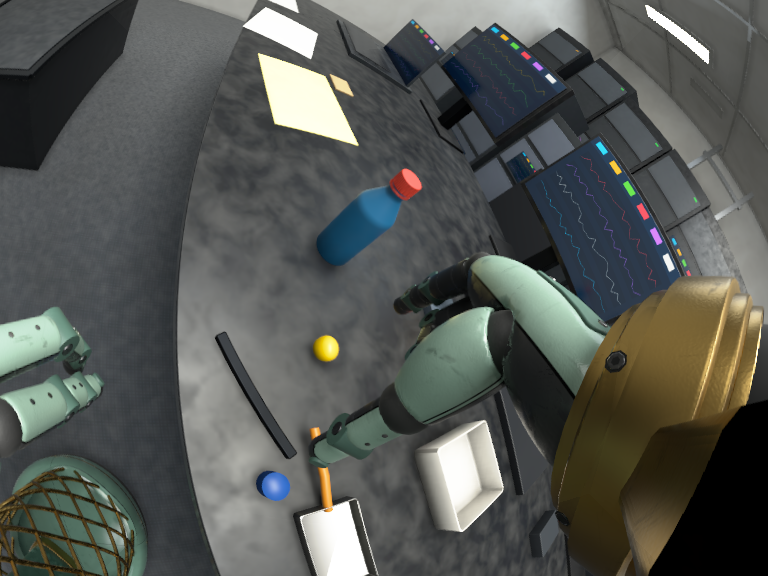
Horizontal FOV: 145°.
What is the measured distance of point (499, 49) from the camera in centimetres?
86.8

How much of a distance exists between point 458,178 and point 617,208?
515 mm

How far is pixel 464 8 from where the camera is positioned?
2155 millimetres

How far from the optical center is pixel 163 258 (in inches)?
34.84

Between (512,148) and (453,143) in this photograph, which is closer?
(453,143)

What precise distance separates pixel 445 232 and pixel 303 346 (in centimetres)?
47.1

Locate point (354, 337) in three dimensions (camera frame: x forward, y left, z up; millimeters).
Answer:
(384, 38, -63)

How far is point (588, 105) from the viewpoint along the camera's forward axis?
212.2cm

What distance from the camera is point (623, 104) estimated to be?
70.45 inches

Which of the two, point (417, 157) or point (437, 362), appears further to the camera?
point (417, 157)

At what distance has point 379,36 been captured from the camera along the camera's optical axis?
7.920ft

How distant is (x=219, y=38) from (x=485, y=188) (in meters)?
2.355

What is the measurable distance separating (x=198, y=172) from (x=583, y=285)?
0.865m

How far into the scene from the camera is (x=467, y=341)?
75 millimetres

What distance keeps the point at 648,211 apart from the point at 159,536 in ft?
5.329

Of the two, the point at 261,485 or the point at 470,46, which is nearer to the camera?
the point at 261,485

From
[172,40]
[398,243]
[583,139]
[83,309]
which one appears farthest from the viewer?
[583,139]

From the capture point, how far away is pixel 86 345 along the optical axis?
7.9cm

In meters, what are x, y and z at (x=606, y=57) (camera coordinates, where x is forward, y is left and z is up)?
(2.524, -3.087, 3.198)

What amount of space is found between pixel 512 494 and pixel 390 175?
0.712m

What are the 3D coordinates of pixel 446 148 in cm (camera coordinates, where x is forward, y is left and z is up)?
(101.9, -22.9, 51.2)

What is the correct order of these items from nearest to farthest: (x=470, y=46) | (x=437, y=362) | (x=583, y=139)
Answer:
1. (x=437, y=362)
2. (x=470, y=46)
3. (x=583, y=139)

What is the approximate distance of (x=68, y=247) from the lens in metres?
0.622
